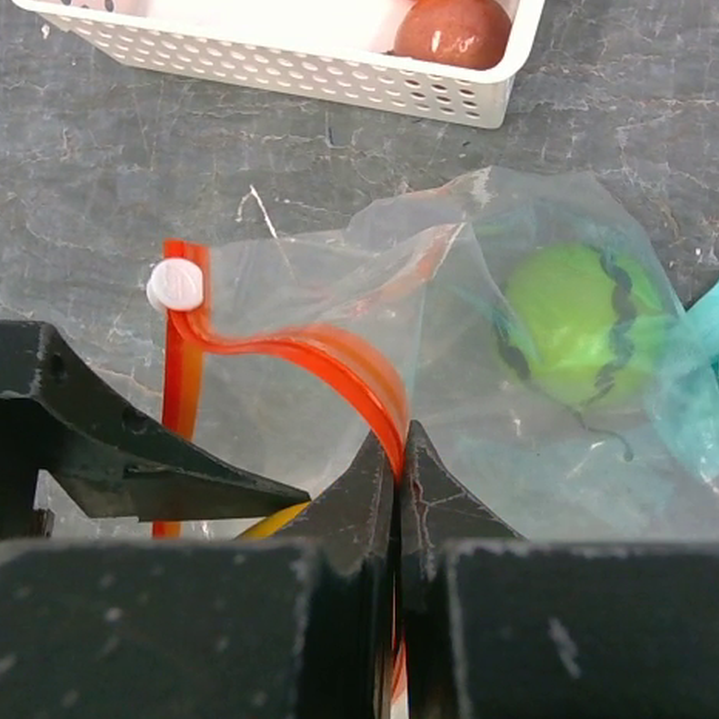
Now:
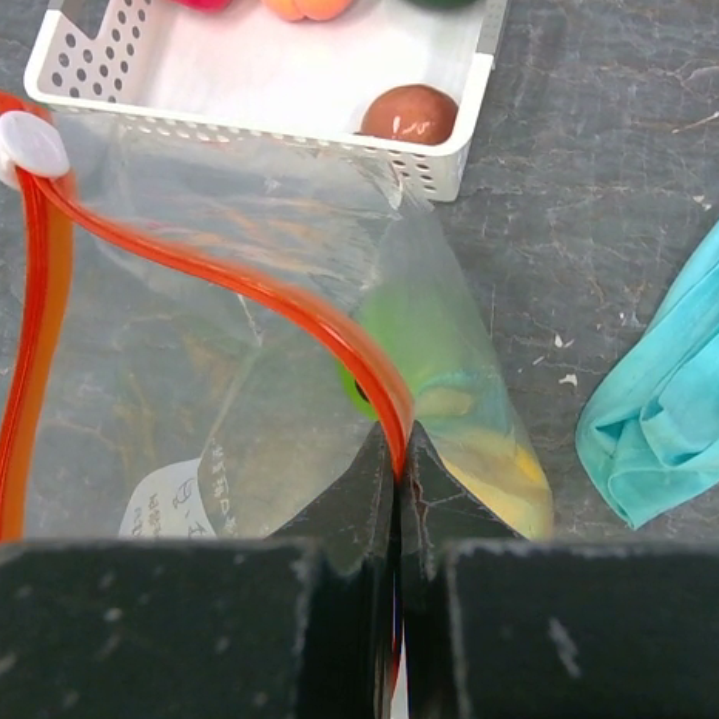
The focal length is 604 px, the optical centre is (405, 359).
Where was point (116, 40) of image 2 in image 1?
out of view
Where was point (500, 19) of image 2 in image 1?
out of view
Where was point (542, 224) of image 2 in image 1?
[611, 146]
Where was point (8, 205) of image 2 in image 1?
[13, 130]
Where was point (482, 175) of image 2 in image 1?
[542, 87]
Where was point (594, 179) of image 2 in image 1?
[673, 91]
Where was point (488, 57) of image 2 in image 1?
out of view
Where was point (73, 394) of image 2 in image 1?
[103, 338]
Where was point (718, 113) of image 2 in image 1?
out of view
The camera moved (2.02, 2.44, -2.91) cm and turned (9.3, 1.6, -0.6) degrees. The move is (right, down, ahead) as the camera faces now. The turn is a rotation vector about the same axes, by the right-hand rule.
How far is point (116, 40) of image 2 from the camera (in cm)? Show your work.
Match in image 1: out of view, so can't triangulate
Depth ≈ 43.7 cm
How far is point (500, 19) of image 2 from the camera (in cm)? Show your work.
Match in image 1: out of view, so can't triangulate
Depth ≈ 33.5 cm
